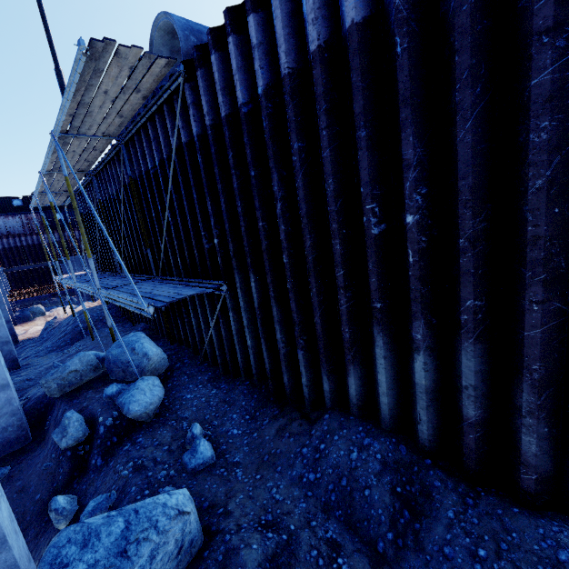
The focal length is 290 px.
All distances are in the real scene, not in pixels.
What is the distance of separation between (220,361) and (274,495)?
3857 millimetres

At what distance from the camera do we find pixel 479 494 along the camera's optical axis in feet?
10.4

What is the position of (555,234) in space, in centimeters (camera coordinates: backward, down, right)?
(-233, -40, 217)

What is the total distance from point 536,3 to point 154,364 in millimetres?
8500

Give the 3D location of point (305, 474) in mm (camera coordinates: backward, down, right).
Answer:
(-3957, 2589, 292)

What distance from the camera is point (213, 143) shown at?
522 centimetres

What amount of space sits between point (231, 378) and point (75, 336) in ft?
31.8

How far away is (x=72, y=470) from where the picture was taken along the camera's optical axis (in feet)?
18.8

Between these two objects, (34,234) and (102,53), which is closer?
(102,53)

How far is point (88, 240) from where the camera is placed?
14.3m

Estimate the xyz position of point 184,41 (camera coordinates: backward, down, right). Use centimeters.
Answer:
(-606, -504, -208)

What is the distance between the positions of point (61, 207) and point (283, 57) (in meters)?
46.0

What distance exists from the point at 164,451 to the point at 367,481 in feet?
11.8

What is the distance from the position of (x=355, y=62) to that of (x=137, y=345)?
23.7 ft

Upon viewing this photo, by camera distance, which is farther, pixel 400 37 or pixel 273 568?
pixel 273 568

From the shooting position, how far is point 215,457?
15.9 feet

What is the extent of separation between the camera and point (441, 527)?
120 inches

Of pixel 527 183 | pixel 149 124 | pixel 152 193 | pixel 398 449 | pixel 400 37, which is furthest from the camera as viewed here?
pixel 152 193

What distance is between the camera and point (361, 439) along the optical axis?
3.96 meters

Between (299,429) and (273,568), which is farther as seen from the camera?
(299,429)

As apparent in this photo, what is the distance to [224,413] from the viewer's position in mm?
5905

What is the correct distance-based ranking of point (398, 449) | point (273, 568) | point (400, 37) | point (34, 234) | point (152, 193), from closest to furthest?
point (400, 37)
point (273, 568)
point (398, 449)
point (152, 193)
point (34, 234)

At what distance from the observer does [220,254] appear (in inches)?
236
